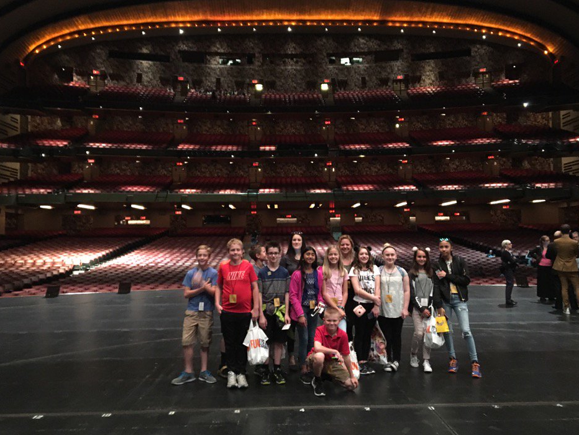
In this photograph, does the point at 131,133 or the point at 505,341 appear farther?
the point at 131,133

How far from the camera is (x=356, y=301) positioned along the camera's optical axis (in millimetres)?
4209

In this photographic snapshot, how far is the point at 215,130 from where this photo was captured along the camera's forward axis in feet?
89.6

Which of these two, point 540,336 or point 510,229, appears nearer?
point 540,336

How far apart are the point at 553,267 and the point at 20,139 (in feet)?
99.9

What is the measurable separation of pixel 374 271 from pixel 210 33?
28.9 m

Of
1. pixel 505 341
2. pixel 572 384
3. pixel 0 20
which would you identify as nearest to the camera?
pixel 572 384

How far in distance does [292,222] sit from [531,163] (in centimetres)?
1958

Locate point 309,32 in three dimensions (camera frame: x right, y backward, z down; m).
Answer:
(1.71, -26.94, -15.53)

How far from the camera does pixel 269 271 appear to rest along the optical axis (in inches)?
162

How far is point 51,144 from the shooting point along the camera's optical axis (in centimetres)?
2333

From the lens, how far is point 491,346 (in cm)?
523

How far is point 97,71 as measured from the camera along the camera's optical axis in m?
26.7

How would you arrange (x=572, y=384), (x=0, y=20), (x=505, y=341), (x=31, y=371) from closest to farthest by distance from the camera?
(x=572, y=384) < (x=31, y=371) < (x=505, y=341) < (x=0, y=20)

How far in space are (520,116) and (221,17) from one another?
989 inches

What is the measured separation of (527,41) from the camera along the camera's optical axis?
25.0 meters

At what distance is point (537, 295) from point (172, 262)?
14653 mm

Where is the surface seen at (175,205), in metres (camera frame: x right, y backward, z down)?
(-8.72, -24.77, -0.90)

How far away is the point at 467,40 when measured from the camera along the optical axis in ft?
88.0

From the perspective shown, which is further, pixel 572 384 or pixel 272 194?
pixel 272 194

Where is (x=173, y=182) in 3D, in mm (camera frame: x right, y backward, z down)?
(-9070, -25362, -2720)

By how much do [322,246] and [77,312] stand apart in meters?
12.2

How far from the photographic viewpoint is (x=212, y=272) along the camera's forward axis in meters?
4.24
